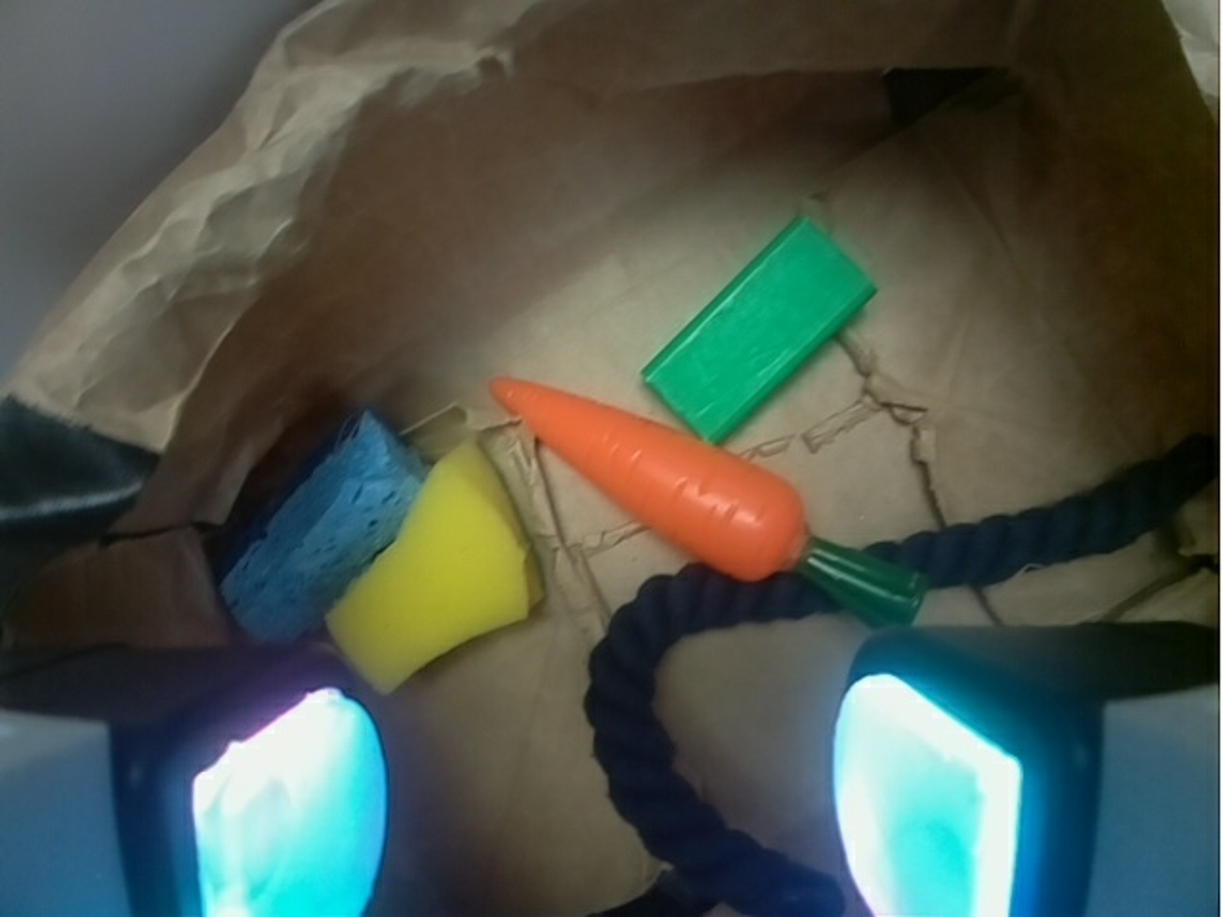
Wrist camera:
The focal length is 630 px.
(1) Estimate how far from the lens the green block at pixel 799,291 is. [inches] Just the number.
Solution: 6.6
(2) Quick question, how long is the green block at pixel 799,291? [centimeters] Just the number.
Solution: 6.1
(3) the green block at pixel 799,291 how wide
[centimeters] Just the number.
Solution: 2.9
